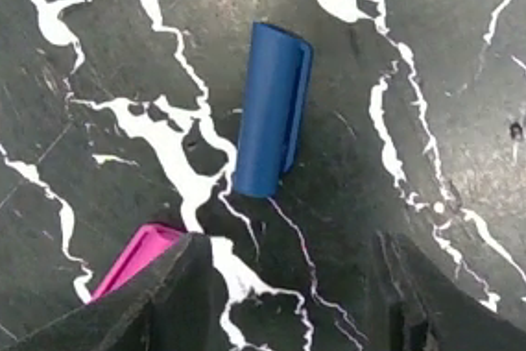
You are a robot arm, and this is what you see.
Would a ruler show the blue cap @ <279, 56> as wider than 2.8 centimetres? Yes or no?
no
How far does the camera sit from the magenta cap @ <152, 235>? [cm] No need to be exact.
19 centimetres
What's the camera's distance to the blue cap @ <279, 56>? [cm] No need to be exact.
17 centimetres
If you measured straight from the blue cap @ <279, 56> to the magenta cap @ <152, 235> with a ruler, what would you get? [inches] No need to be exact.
2 inches
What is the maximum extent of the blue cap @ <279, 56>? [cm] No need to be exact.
4 centimetres
